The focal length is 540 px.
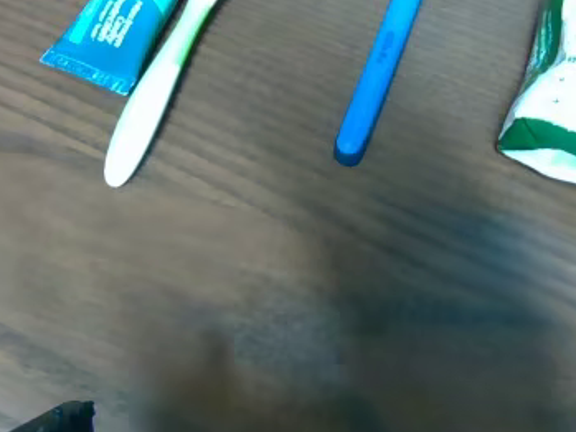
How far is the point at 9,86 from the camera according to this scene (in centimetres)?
21.2

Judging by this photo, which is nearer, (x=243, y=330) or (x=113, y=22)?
(x=243, y=330)

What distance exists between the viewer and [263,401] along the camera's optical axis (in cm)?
16.4

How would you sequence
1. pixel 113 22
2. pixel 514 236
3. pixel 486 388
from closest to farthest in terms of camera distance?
1. pixel 486 388
2. pixel 514 236
3. pixel 113 22

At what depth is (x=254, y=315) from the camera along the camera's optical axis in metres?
0.175

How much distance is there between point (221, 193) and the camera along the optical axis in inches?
7.60

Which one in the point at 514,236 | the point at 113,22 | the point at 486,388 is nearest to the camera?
the point at 486,388

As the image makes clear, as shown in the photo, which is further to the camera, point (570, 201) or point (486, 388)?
point (570, 201)

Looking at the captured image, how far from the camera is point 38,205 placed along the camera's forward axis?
0.629 ft

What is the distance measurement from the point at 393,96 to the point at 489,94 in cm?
3.9

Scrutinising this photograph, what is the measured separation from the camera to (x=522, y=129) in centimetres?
17.9

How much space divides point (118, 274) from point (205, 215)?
34 mm

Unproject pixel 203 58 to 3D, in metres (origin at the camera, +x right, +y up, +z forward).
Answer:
(-0.032, 0.062, 0.217)

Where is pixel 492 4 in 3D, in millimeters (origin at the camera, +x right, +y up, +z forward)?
(90, 93, 230)

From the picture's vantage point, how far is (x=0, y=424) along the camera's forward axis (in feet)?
0.535

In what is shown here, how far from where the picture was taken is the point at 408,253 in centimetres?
18.3

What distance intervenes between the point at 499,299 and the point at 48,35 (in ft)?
0.648

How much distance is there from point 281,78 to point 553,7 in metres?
0.109

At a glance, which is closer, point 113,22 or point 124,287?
point 124,287

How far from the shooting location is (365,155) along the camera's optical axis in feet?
0.653

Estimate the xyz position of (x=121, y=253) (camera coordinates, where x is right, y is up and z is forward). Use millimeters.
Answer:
(-55, -13, 184)

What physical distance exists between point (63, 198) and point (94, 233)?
18 mm
